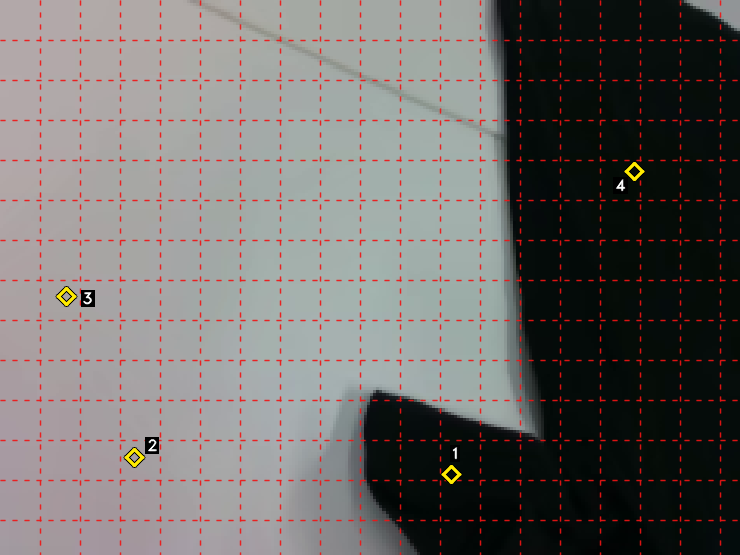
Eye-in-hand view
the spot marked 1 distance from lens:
23 cm
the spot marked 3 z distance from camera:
21 cm
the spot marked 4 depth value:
38 cm
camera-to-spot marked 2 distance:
19 cm
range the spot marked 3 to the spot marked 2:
5 cm
